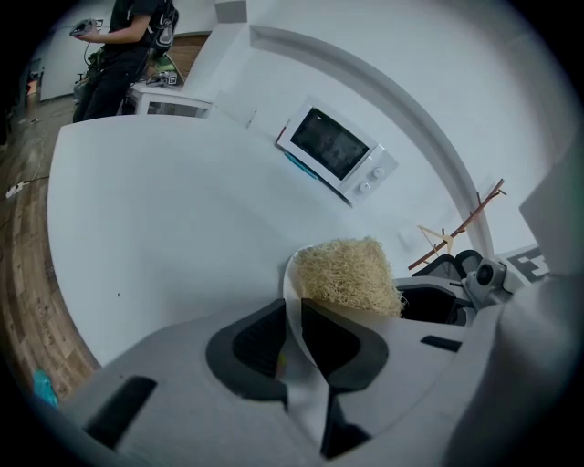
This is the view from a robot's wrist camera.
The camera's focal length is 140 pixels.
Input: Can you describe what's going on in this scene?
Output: A gripper is holding the edge of a thin white item next to a pale, tangled block that looks like dried noodles, over a large white table. A white microwave sits toward the back of the table. Someone in dark clothes with a backpack stands beyond it, holding something in their hands.
Input: In terms of distance from the camera, by what margin does point x=351, y=182 exceed the spot near x=347, y=272?
Output: 396 millimetres
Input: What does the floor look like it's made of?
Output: Wood or wood-look planks
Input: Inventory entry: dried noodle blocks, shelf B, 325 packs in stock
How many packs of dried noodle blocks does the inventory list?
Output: 325 packs
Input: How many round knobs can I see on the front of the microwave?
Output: There are two round knobs on the microwave.
